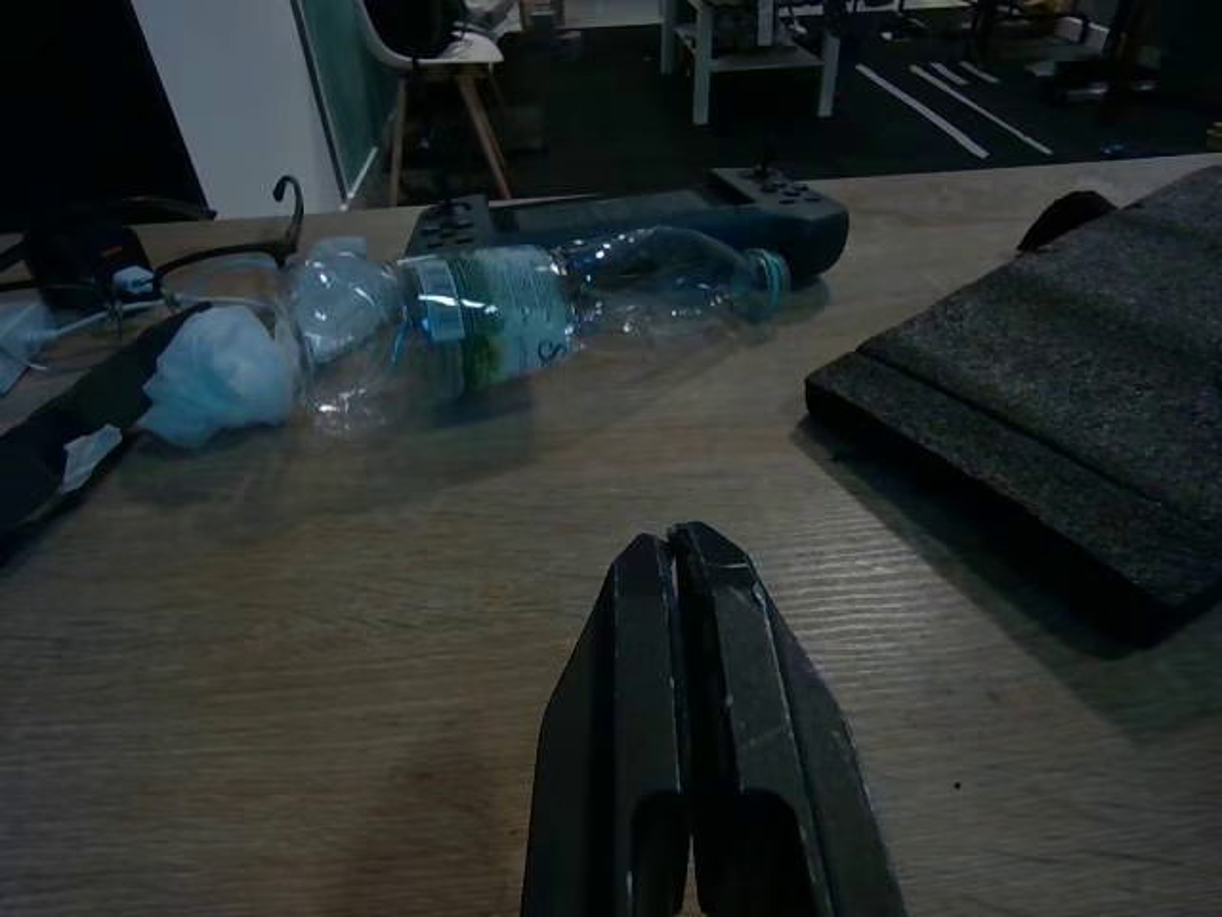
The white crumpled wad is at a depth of 28 centimetres.
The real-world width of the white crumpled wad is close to 6 centimetres.
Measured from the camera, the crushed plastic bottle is 28 centimetres away.
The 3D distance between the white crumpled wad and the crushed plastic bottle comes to 11 centimetres.
